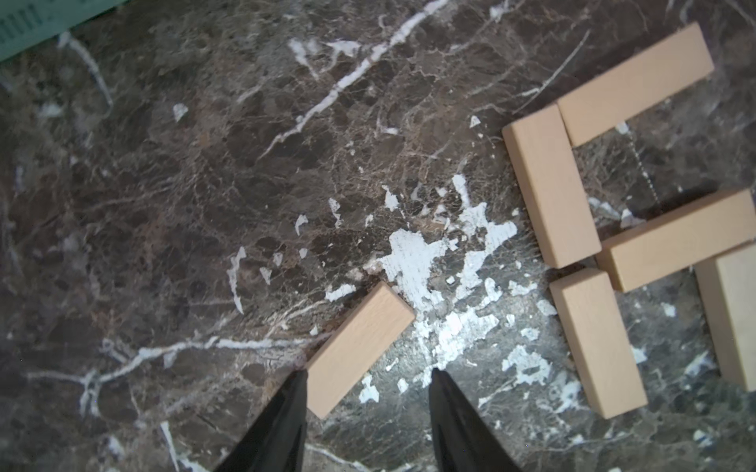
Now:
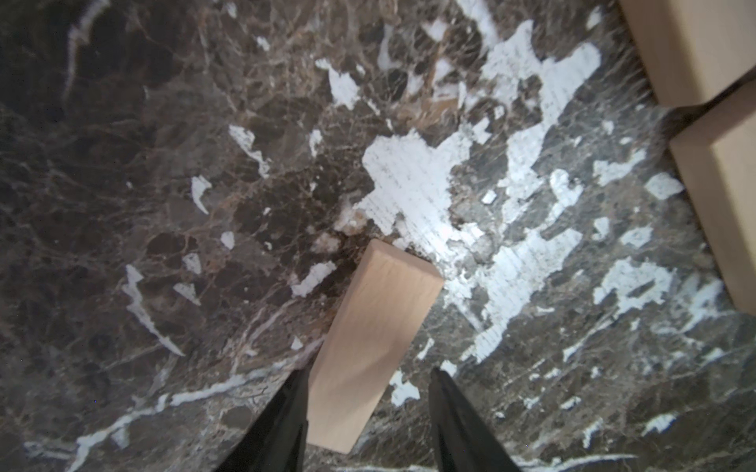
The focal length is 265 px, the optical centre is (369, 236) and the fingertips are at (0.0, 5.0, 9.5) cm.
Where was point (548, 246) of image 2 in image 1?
[478, 320]
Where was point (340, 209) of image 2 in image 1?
[369, 258]
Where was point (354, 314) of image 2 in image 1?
[356, 324]
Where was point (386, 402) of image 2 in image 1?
[355, 396]
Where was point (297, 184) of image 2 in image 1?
[351, 237]
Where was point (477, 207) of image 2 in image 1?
[443, 283]
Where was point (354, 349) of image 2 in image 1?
[346, 348]
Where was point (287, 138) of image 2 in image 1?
[355, 213]
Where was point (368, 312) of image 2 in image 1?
[364, 325]
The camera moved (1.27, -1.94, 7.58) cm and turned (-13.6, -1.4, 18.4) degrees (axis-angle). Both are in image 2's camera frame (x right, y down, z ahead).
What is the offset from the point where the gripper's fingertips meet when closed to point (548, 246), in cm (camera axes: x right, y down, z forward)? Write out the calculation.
In image 1: (478, 320)
Lens distortion: small
Corrected for the turn = (478, 320) rotated by (13.6, 1.4, -18.4) degrees = (493, 218)
Parallax in x = 493 − 548 = -55 px
Pixels from centre = 493 − 369 = 124 px
Depth = (focal length × move right − pixels from centre × move ahead) ÷ parallax = (265 × 1.27 − 124 × 7.58) ÷ (-55) = (336.55 − 939.92) ÷ (-55) = -603.37 ÷ (-55) = 11.0 cm
Right of the camera = (x − centre x) × depth ÷ focal length = (548 − 369) × 11.0 ÷ 265 = 7.4 cm
Down from the camera = (y − centre y) × depth ÷ focal length = (246 − 236) × 11.0 ÷ 265 = 0.4 cm
From the fingertips = (right, down, depth) − fingertips = (7.4, 0.4, 11.0) − (0.0, 5.0, 9.5) = (7.4, -4.6, 1.5) cm
Between the fingers? no
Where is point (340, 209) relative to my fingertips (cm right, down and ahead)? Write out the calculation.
In image 1: (369, 258)
Lens distortion: small
Corrected for the turn = (369, 258) rotated by (13.6, 1.4, -18.4) degrees = (372, 194)
Parallax in x = 372 − 340 = 32 px
Pixels from centre = 372 − 369 = 3 px
Depth = (focal length × move right − pixels from centre × move ahead) ÷ parallax = (265 × 1.27 − 3 × 7.58) ÷ 32 = (336.55 − 22.74) ÷ 32 = 313.81 ÷ 32 = 9.8 cm
Right of the camera = (x − centre x) × depth ÷ focal length = (340 − 369) × 9.8 ÷ 265 = -1.1 cm
Down from the camera = (y − centre y) × depth ÷ focal length = (209 − 236) × 9.8 ÷ 265 = -1.0 cm
From the fingertips = (right, down, depth) − fingertips = (-1.1, -1.0, 9.8) − (0.0, 5.0, 9.5) = (-1.1, -6.0, 0.3) cm
Between the fingers? no
